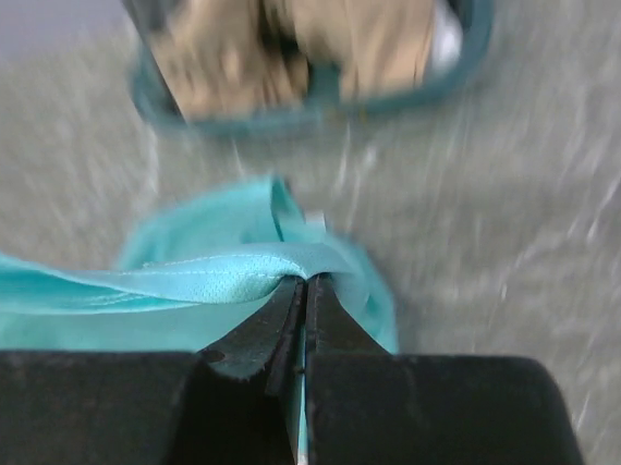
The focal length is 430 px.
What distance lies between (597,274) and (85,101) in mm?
641

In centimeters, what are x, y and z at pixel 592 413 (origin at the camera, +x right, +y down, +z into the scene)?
(22.4, 14.4, 33.3)

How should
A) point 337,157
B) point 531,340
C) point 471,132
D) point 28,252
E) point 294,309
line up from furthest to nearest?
point 28,252 → point 337,157 → point 471,132 → point 531,340 → point 294,309

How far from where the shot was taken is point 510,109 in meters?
0.412

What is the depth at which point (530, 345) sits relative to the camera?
1.174 feet

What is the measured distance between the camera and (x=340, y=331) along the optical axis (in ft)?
0.293

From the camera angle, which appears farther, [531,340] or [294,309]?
[531,340]

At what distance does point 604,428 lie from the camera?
1.076 feet

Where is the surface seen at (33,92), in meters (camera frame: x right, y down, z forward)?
(-0.406, -0.206, 0.630)

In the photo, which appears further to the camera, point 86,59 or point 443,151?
point 86,59

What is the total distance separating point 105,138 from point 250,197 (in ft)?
0.811

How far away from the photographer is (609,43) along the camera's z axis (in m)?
0.399

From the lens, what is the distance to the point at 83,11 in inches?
23.41

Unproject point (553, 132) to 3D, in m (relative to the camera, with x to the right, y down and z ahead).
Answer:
(0.231, -0.095, 0.395)

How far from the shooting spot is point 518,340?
36.1cm

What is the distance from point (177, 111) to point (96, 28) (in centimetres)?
30.8

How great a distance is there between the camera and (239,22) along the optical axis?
40.6 centimetres

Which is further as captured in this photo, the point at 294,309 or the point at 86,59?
the point at 86,59

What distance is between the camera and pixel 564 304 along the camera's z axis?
357 mm

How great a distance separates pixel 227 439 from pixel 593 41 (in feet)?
1.653

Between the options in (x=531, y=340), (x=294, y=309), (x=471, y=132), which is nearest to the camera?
(x=294, y=309)

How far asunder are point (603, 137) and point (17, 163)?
2.333 feet

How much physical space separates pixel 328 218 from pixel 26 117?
0.488 m
